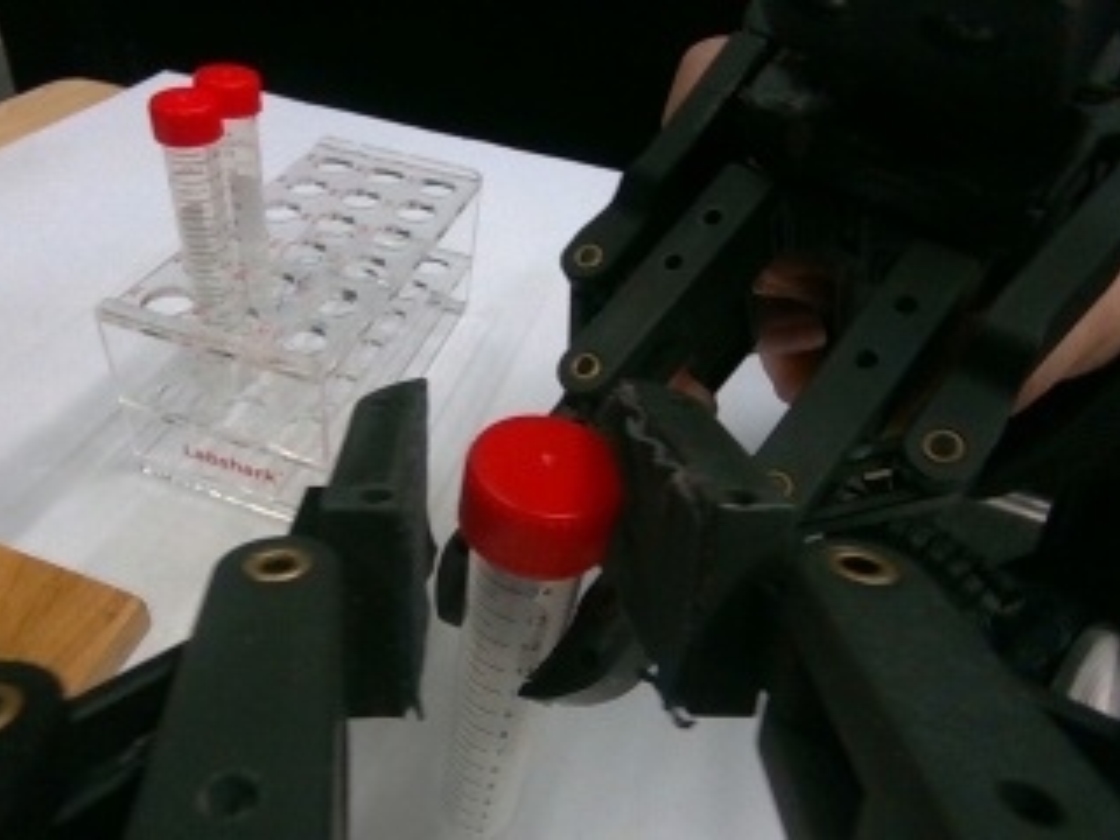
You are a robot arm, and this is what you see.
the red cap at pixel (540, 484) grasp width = 1.8 cm
